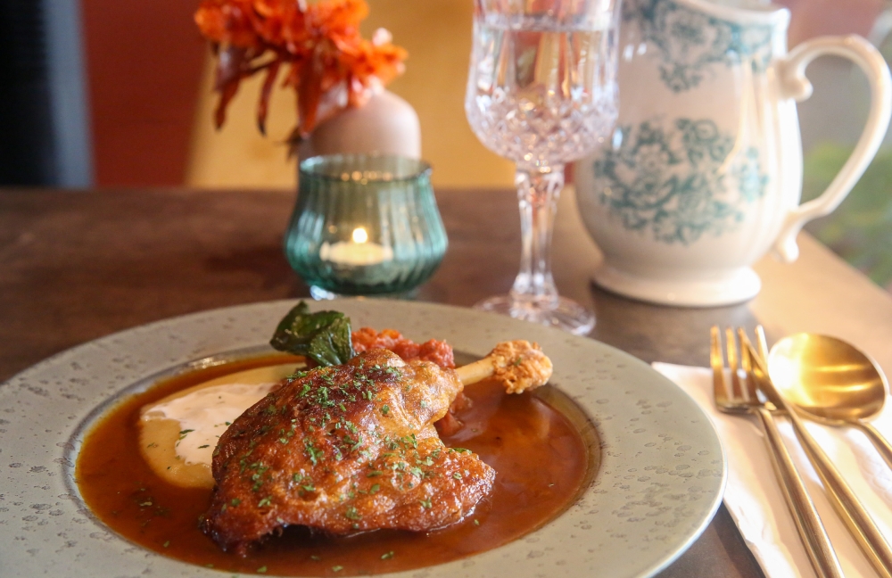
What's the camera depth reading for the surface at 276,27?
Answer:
75.7 centimetres.
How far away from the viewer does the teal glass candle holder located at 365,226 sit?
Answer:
I'd say 69.1 centimetres.
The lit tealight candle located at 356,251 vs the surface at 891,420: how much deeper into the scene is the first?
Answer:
I'd say 12.3 centimetres.
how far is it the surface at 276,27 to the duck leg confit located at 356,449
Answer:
Straight line: 36.0 centimetres.
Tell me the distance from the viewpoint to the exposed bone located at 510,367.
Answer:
The depth is 56.2 centimetres.
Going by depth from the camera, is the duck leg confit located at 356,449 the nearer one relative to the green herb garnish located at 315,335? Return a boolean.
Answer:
True
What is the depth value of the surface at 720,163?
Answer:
The surface at 720,163 sits about 68.8 centimetres away.
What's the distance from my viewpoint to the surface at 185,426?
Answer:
It's roughly 53.5 centimetres from the lens.
